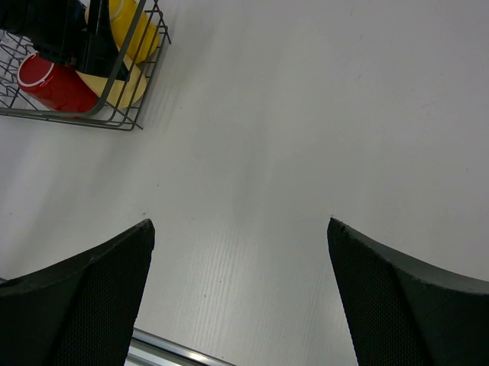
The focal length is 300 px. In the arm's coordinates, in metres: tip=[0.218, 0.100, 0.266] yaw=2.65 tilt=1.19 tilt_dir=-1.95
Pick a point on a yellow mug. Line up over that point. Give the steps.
Yellow mug: at (119, 32)
Where the gripper would land: (294, 257)
Error right in the image ~ -0.237 m
Error up in the image ~ 0.336 m
Image right, in the arm's axes = (cos(yaw), sin(yaw)) = (cos(2.65), sin(2.65)) = (-0.882, 0.472)
Image up, in the arm's axes = (-sin(yaw), cos(yaw)) = (-0.472, -0.882)
Move = error right * image right + error up * image up = -0.237 * (-0.882, 0.472) + 0.336 * (-0.472, -0.882) = (0.050, -0.408) m
Goal = tip + move = (0.218, 0.100) + (0.050, -0.408) = (0.268, -0.308) m
Distance to move = sqrt(0.050**2 + (-0.408)**2) = 0.411 m
Lined up to begin with (within 0.02 m)? 0.411 >= 0.02, so no
